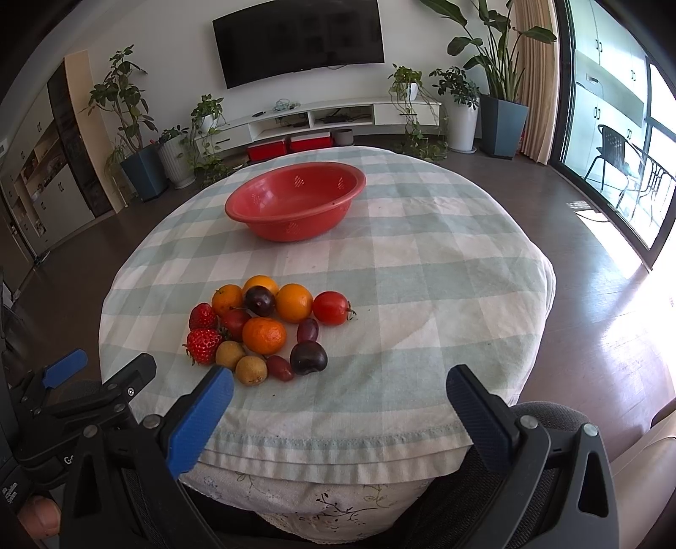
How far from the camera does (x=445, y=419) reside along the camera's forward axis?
0.17 metres

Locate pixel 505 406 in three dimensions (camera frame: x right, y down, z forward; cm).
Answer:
(5.7, 3.9, 6.9)

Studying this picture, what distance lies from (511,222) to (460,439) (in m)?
0.33

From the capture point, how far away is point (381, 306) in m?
0.25

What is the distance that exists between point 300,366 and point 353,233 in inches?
7.69

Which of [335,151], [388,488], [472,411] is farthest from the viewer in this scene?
[335,151]

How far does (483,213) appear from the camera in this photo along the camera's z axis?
34.4 cm

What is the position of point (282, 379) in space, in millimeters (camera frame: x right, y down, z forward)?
(-46, 71, 202)

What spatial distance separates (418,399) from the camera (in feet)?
0.60

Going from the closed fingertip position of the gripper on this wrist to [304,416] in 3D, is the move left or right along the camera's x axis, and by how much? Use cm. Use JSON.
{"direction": "left", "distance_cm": 2.8}

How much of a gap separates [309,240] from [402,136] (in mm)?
2251

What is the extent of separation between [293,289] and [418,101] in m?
2.01

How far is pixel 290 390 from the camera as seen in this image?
203 millimetres

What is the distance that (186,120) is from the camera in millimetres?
1713

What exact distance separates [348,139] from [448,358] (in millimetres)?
2169

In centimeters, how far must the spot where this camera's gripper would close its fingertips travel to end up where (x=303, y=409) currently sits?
8.4

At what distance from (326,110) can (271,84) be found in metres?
0.56

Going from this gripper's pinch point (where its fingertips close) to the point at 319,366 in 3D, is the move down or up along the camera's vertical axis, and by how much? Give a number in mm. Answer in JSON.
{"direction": "down", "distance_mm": 22}

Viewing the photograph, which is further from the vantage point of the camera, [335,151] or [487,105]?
[487,105]

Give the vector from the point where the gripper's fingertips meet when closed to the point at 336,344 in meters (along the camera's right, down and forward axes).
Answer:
(-0.003, 0.010, 0.100)

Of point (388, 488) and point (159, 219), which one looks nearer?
point (388, 488)

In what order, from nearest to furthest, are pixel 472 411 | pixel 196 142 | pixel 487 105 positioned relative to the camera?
1. pixel 472 411
2. pixel 487 105
3. pixel 196 142

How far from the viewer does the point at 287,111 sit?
1669 millimetres

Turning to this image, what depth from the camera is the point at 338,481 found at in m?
0.14

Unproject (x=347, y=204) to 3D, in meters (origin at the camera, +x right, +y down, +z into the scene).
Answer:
(0.011, -0.111, 0.312)

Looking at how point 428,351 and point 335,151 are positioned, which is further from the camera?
point 335,151

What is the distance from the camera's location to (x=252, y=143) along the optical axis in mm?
1929
